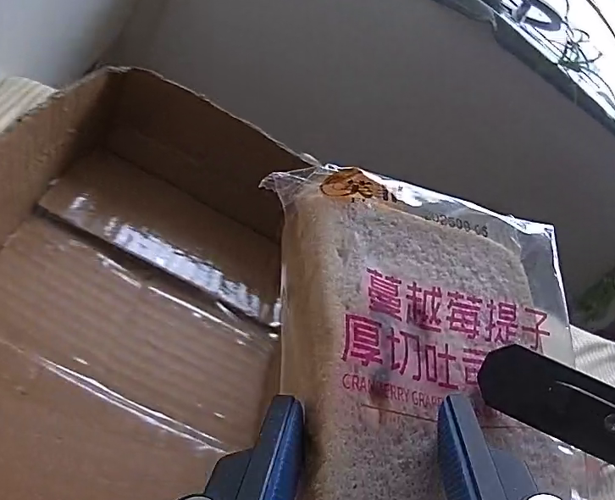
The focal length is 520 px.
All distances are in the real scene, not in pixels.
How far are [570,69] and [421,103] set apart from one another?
0.814 feet

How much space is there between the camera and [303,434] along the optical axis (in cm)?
11.5

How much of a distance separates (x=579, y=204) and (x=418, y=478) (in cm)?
97.7

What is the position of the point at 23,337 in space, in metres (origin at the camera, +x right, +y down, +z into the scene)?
(-0.127, 0.037, 0.205)

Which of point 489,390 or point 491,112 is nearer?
point 489,390

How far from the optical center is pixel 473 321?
0.462 feet

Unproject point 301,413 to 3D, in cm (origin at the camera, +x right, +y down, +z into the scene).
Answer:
(-0.2, 3.7, 11.5)

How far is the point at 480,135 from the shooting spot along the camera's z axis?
83.0 cm

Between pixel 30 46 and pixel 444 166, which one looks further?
pixel 444 166

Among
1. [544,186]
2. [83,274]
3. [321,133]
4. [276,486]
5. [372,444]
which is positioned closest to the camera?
[276,486]

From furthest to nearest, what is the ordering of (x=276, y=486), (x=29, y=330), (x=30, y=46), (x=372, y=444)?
(x=30, y=46), (x=29, y=330), (x=372, y=444), (x=276, y=486)

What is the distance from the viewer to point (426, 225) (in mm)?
154

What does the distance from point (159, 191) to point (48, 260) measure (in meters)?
0.097

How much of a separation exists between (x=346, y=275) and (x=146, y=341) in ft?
0.472

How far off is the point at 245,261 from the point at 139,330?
94 millimetres

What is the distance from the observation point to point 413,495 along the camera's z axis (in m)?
0.107

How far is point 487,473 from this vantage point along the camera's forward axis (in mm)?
84

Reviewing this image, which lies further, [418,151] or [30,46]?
[418,151]

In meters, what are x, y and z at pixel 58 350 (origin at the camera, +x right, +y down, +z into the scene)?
(-0.112, 0.043, 0.211)

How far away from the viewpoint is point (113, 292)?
0.251 metres

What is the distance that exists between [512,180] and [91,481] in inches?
34.49

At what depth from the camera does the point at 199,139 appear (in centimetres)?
31.8

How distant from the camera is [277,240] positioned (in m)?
0.348
